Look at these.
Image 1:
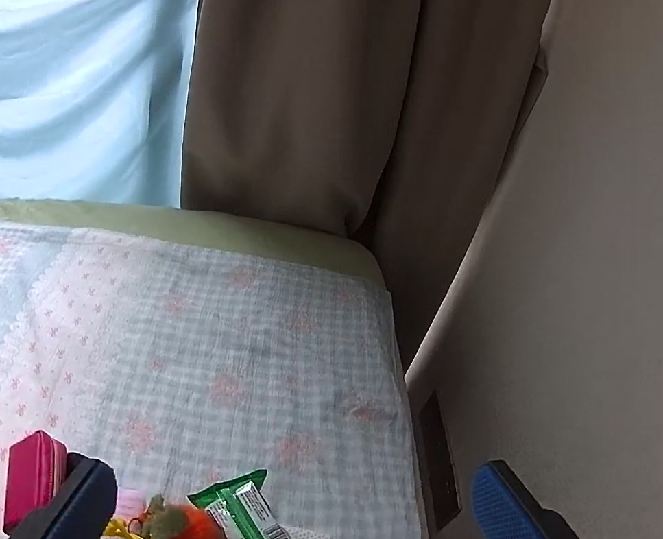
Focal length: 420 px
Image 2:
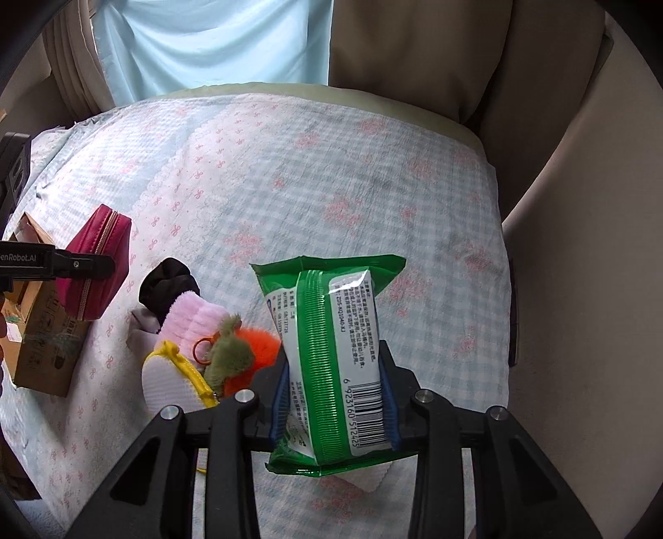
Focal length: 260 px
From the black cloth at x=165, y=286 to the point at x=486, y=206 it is forty centimetres.
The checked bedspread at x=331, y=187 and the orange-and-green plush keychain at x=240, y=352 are twenty-three centimetres apart.
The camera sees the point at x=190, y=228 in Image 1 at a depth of seventy-two centimetres.
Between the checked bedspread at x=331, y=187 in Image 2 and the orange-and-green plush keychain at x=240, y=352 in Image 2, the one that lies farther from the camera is the checked bedspread.
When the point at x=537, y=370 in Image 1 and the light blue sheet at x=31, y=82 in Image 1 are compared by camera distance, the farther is the light blue sheet at x=31, y=82 in Image 1.
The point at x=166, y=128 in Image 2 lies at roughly thirty-nine centimetres from the camera.
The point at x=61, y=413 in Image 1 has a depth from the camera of thirty-eight centimetres.
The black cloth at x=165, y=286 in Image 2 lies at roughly twenty centimetres from the camera.
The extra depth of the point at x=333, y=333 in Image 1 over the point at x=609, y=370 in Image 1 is twenty centimetres.
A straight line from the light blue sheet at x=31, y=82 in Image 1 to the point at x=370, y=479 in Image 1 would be one hundred ten centimetres long.
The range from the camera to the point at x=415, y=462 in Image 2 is seventeen centimetres.
